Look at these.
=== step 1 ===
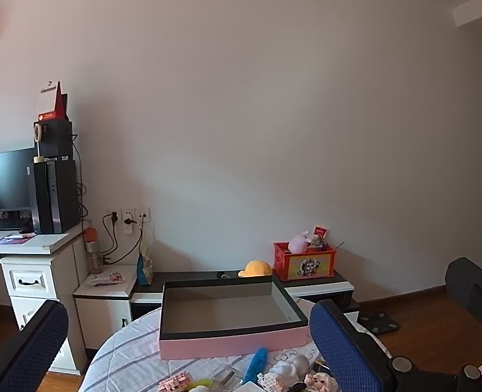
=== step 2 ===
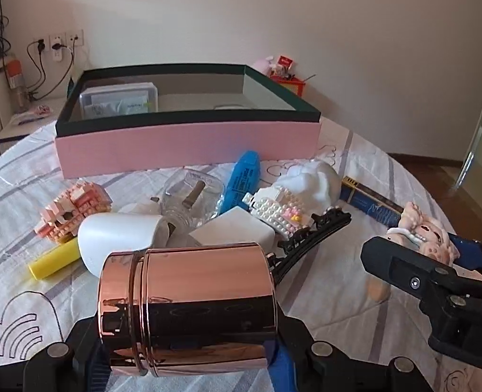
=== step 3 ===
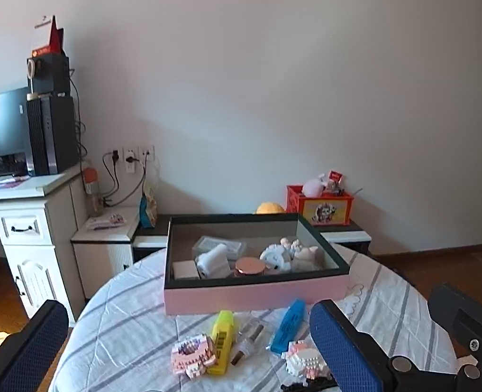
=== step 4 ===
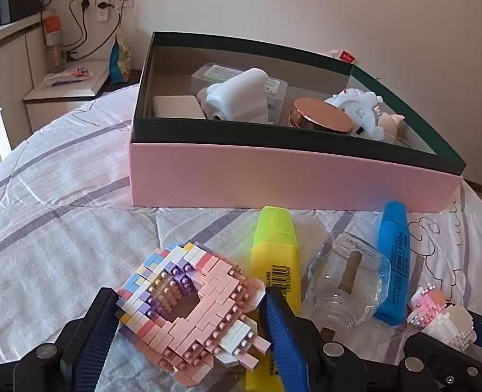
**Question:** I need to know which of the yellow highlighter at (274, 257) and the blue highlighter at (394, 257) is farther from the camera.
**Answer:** The blue highlighter.

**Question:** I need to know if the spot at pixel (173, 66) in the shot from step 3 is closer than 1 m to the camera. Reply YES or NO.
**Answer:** NO.

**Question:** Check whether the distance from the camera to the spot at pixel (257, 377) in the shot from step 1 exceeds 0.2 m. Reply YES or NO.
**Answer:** YES.

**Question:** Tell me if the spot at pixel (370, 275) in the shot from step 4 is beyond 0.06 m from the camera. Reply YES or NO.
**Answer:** YES.

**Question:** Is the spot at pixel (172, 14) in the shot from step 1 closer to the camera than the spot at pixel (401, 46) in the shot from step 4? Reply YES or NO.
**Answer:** NO.

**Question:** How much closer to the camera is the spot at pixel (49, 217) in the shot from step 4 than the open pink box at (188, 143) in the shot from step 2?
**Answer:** 0.14 m.

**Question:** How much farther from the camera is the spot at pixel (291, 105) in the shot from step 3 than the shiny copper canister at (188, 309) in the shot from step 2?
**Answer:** 1.46 m.

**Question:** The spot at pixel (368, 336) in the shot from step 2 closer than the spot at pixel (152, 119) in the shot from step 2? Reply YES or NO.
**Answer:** YES.

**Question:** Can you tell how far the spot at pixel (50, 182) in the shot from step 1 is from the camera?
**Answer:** Approx. 1.18 m.

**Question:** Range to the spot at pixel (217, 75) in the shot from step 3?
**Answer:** Approx. 1.44 m.

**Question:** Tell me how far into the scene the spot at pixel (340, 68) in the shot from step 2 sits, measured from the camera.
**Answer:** Approx. 1.60 m.

